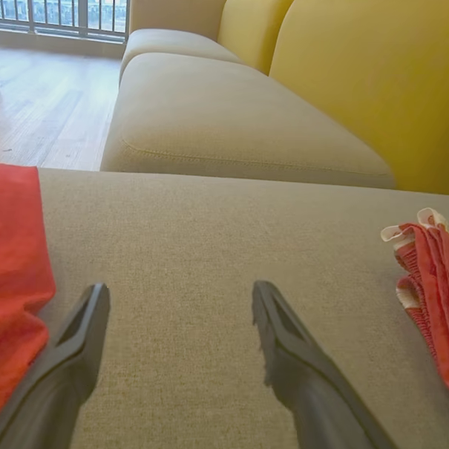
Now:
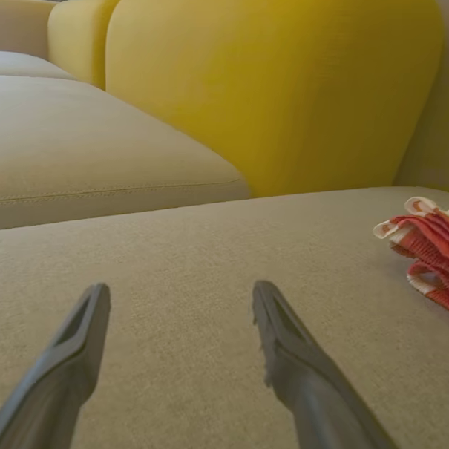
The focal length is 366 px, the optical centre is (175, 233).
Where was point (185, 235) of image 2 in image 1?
[339, 202]
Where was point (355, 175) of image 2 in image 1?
out of view
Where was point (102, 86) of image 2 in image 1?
[266, 71]
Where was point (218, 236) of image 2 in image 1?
[366, 208]
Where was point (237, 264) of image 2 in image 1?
[379, 228]
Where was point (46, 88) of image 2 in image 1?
[218, 69]
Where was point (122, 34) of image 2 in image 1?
[296, 25]
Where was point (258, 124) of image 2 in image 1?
[420, 126]
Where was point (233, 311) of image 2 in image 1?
[371, 254]
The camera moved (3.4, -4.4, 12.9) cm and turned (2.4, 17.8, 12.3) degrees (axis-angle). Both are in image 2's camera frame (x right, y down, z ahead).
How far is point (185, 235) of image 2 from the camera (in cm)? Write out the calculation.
Same point in image 1: (339, 202)
Lens distortion: small
Without the rotation = (339, 202) rotated by (-2.4, -17.8, -12.3) degrees = (208, 199)
Shift in y = 199 - 235 = -36 px
Pixels from centre = 199 - 233 = -34 px
Depth = (focal length · move down - pixels from centre · move ahead) / shift = (366 · (-4.4) - (-34) · 12.9) / (-36) = (-1610.4 - (-438.6)) / (-36) = -1171.8 / (-36) = 32.5 cm
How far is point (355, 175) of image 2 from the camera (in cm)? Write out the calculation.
Same point in image 1: out of view, so can't triangulate
Depth ≈ 64.9 cm
